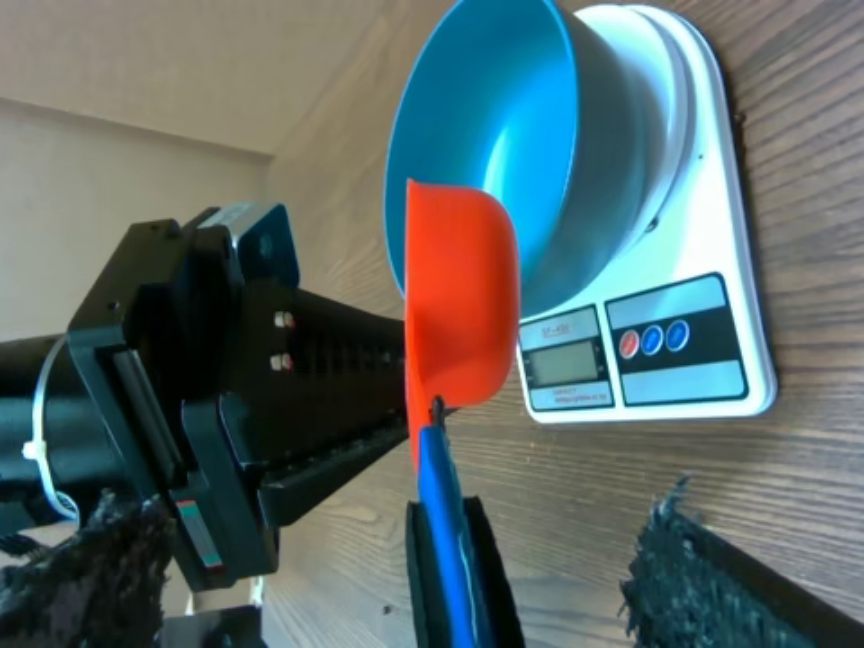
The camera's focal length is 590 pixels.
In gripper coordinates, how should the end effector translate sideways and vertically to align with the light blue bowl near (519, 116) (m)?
0.062m to the right and 0.039m up
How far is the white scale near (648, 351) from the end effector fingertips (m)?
Around 0.226m
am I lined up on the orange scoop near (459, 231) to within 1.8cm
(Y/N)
N
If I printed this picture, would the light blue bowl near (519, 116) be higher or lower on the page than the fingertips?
Higher
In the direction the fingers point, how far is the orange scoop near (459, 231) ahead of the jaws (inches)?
Around 2.5in
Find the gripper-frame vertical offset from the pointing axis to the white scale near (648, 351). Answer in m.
0.061m down
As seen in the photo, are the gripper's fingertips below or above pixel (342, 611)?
Above
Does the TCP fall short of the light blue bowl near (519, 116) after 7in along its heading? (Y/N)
Y
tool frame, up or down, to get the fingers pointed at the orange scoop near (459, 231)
Up
